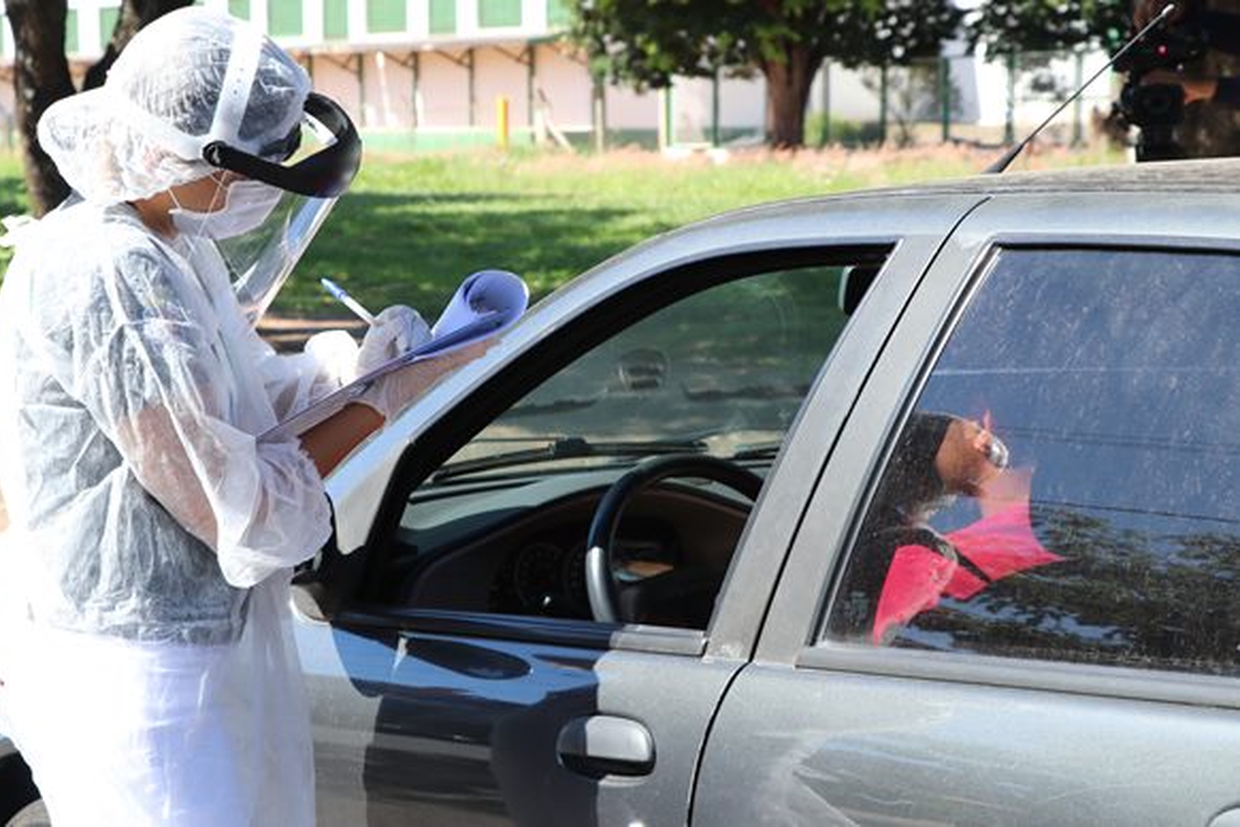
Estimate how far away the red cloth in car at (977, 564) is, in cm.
504.7
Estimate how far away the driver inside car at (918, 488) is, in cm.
507.4
